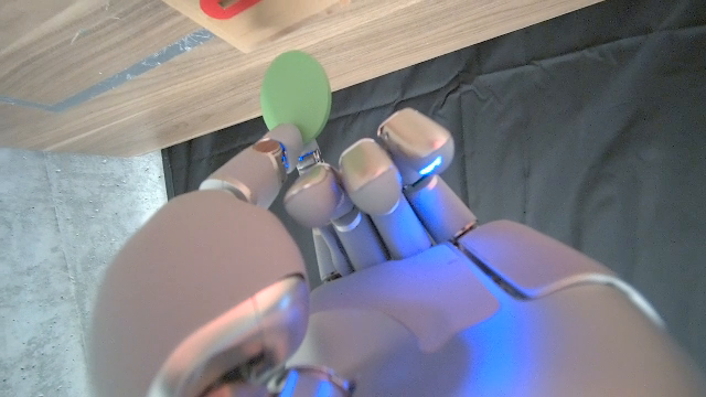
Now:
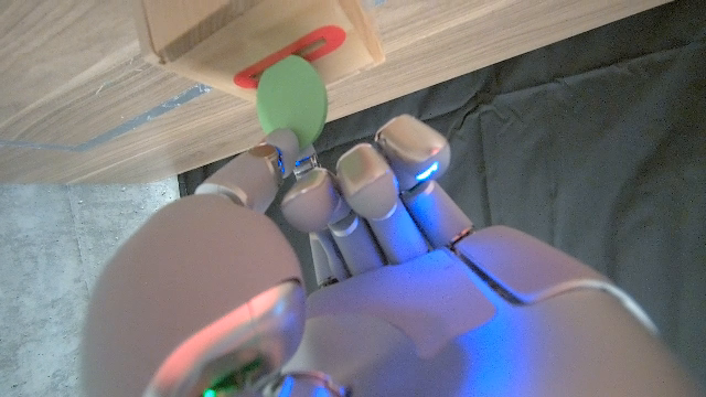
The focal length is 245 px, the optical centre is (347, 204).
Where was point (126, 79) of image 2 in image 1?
[103, 28]
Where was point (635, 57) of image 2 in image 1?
[605, 43]
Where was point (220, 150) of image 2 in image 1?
[204, 123]
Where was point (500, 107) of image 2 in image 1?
[480, 87]
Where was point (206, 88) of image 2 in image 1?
[187, 46]
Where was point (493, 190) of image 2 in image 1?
[471, 168]
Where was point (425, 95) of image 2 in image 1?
[409, 73]
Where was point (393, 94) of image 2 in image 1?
[377, 70]
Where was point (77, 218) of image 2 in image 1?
[55, 187]
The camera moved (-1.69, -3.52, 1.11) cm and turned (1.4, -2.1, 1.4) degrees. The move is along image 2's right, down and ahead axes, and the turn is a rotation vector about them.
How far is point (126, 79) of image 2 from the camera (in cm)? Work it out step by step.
Match in image 1: (103, 28)
Lens distortion: small, but non-square pixels can throw off triangulation
Estimated depth ≈ 25.6 cm
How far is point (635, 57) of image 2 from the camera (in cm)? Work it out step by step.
Match in image 1: (605, 43)
Lens distortion: small, but non-square pixels can throw off triangulation
Estimated depth ≈ 39.0 cm
